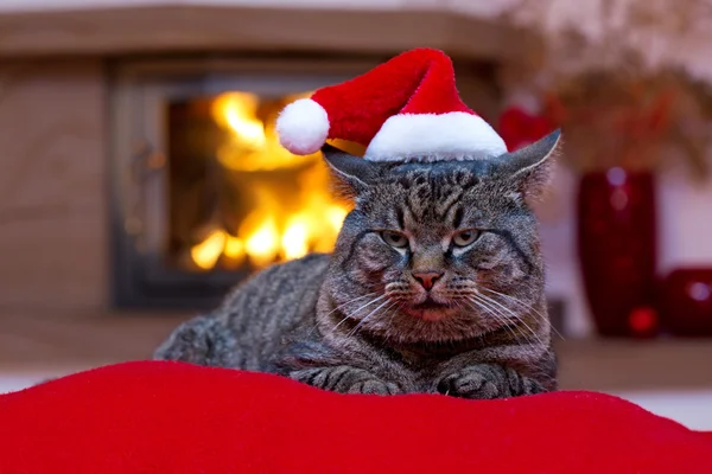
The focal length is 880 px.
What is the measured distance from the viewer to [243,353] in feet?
3.99

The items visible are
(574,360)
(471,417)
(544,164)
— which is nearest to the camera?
(471,417)

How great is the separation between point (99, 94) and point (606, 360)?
1.51 meters

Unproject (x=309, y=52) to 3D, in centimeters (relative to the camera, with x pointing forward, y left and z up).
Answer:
(234, 13, 49)

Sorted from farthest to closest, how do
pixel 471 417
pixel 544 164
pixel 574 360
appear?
pixel 574 360, pixel 544 164, pixel 471 417

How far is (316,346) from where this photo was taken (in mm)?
997

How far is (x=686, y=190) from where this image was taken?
263 cm

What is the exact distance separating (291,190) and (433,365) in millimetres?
1487

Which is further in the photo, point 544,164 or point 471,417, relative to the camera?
point 544,164

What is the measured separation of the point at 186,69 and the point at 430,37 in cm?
65

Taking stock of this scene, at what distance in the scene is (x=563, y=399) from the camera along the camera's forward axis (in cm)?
78

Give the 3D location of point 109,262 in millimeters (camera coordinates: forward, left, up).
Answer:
(2396, 673, -70)

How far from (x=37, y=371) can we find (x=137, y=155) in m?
0.62

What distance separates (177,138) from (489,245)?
5.28ft

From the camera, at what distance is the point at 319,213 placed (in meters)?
2.38

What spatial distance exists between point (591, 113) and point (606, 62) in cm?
14

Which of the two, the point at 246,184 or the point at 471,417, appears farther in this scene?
the point at 246,184

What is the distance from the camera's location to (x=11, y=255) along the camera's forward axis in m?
2.44

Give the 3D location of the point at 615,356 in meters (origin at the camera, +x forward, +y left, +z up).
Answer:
(2.19, -0.65, -0.30)

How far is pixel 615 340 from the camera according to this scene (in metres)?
2.29

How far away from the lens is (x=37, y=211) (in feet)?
7.96

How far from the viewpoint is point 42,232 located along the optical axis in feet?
7.95
